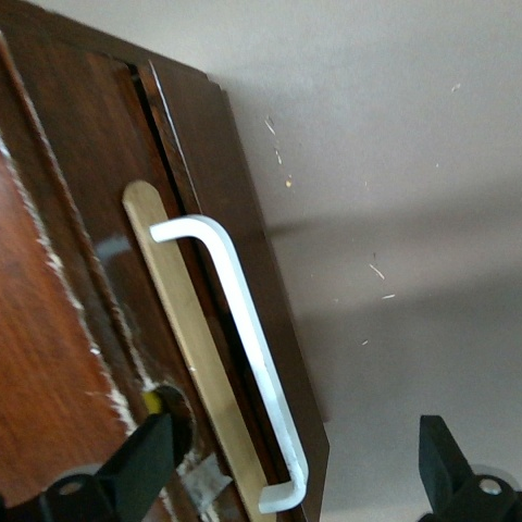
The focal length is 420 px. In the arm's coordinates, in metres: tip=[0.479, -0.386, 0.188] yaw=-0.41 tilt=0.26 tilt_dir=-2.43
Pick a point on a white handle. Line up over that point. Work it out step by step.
White handle: at (280, 497)
Where the gripper would land: (337, 266)
Error right in the picture ≈ -0.018 m
Error up in the picture ≈ -0.076 m
Picture right, in the arm's axes = (cos(yaw), sin(yaw)) = (cos(-0.41), sin(-0.41)) = (0.917, -0.399)
Picture up, in the arm's axes = (-sin(yaw), cos(yaw)) = (0.399, 0.917)
Move = error right · picture right + error up · picture up = -0.018 · (0.917, -0.399) + (-0.076) · (0.399, 0.917) = (-0.047, -0.063) m
Goal = tip + move = (0.479, -0.386) + (-0.047, -0.063) = (0.432, -0.449) m
Length of the move = √((-0.047)² + (-0.063)²) = 0.079 m
Lined up already (within 0.02 m)? 0.079 ≥ 0.02, so no
